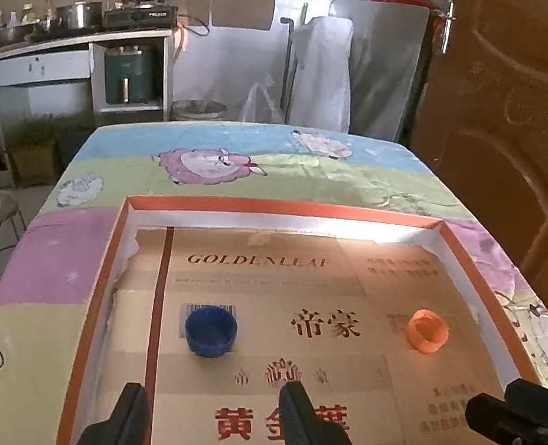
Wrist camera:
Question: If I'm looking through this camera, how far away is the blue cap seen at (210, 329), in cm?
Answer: 20 cm.

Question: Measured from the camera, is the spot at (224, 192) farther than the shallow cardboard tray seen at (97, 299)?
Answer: yes

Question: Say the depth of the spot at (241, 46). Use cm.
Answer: 186 cm from the camera.

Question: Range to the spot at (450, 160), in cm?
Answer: 92 cm.

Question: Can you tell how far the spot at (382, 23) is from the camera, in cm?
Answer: Looks like 143 cm.

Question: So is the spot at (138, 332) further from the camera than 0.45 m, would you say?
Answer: no

